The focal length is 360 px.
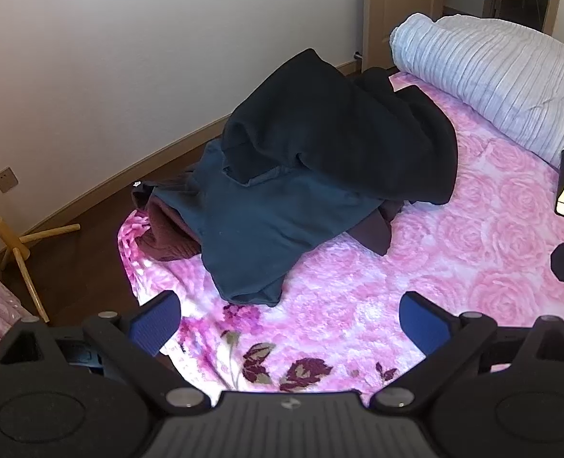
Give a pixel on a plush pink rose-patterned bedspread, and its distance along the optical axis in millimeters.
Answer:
(466,266), 520 millimeters

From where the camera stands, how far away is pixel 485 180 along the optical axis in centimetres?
63.7

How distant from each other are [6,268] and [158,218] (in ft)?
4.26

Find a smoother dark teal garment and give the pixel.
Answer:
(259, 228)

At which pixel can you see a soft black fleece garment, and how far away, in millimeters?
(346, 132), 525 millimeters

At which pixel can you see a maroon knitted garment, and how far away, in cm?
(168, 233), 53.6 cm

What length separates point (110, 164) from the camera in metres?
1.42

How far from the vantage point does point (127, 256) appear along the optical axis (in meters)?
0.58

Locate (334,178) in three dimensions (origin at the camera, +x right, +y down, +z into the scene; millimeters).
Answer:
(75, -71, 500)

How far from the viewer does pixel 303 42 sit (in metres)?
1.68

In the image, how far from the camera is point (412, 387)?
6.6 cm

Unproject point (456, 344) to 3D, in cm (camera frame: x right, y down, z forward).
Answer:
(4.4, 3.0, 8.1)

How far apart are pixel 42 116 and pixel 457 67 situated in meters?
1.39

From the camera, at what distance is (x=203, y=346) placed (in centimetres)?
46.1

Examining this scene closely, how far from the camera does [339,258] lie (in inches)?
21.14

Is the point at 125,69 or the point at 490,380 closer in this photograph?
the point at 490,380

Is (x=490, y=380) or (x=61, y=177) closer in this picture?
(x=490, y=380)

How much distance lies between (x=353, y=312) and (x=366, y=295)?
34 millimetres

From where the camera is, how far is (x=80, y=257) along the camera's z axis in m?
1.30

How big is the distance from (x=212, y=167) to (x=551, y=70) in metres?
0.94
